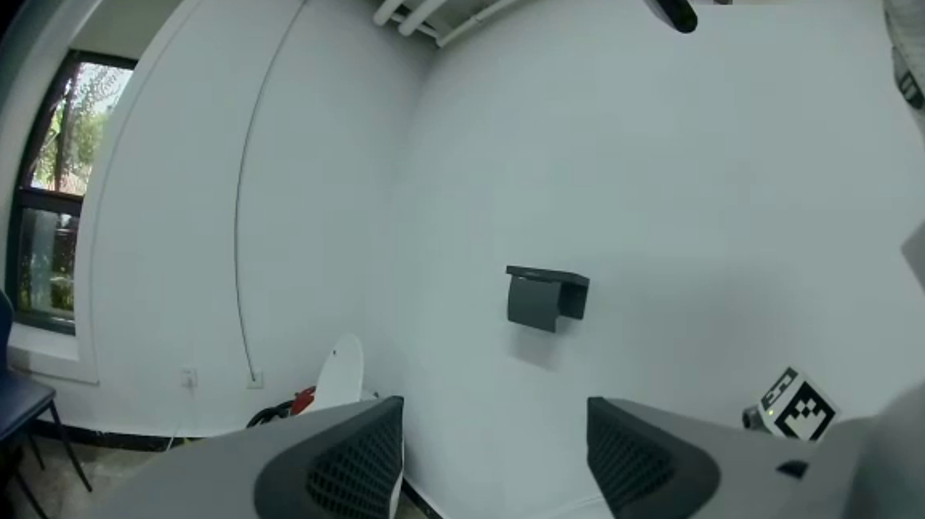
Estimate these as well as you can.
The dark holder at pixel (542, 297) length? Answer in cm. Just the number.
18.1
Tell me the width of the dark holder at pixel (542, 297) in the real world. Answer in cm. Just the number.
12.9
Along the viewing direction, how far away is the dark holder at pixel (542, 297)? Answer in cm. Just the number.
51.5
